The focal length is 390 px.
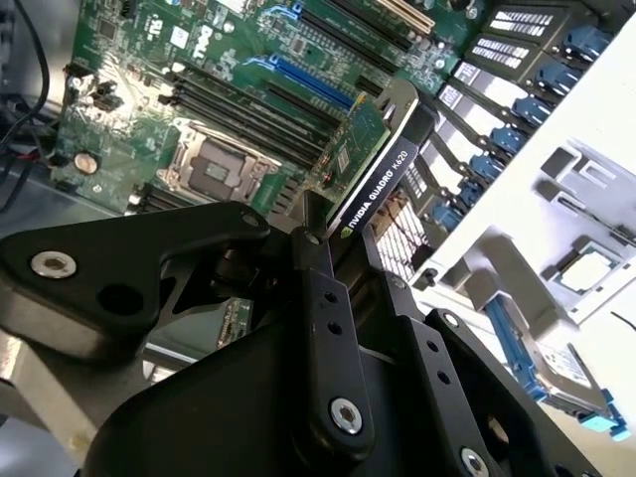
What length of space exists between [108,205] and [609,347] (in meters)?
0.67

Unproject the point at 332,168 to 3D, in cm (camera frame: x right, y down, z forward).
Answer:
(0.6, -2.7, 15.5)

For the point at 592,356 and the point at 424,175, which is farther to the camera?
the point at 592,356

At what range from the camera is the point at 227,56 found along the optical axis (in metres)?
0.32

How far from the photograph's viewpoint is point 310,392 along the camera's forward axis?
0.06m

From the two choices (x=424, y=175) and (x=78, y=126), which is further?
(x=78, y=126)

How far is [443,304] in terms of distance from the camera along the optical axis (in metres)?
0.49

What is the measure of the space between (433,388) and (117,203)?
1.297 ft

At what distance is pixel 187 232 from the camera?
0.293 feet

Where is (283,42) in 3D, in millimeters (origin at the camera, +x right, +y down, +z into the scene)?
(-27, -159, 318)

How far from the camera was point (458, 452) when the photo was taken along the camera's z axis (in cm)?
6.4

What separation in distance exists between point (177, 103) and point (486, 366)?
33.1 centimetres

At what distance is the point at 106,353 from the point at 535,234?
0.46 meters

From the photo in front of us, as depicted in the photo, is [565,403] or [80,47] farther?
[565,403]

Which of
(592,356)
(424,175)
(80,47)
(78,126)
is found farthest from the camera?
(592,356)

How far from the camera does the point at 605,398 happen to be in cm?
38.5

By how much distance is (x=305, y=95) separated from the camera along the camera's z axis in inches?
13.36

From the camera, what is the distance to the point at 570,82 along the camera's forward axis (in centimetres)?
21.1

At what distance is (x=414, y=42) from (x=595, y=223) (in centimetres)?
28.7

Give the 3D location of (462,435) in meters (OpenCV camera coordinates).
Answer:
(0.025, 0.035, 0.068)

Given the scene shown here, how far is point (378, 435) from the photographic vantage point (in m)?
0.07

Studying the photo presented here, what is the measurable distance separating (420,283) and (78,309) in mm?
228

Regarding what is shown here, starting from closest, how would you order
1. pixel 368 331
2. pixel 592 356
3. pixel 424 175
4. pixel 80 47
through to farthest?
pixel 368 331 < pixel 424 175 < pixel 80 47 < pixel 592 356
